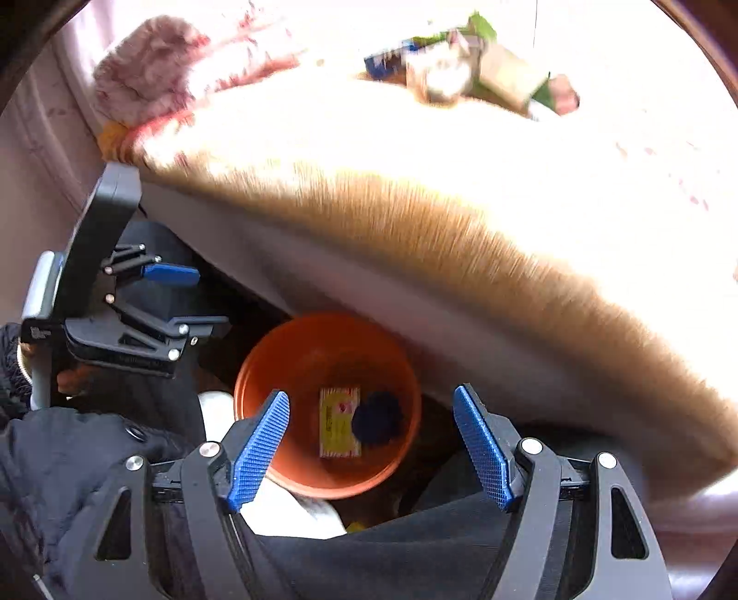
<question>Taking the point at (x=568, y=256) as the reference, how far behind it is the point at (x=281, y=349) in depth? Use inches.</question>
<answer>11 inches</answer>
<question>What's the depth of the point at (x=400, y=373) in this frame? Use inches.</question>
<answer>14 inches</answer>
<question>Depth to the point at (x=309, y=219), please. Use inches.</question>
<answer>7 inches</answer>
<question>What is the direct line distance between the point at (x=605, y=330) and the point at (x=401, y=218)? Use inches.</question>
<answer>5 inches</answer>
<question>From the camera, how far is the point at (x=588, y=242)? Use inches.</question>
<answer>4 inches</answer>
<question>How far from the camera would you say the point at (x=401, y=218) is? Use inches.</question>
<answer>5 inches</answer>
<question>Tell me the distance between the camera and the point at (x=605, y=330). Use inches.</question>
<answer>4 inches</answer>
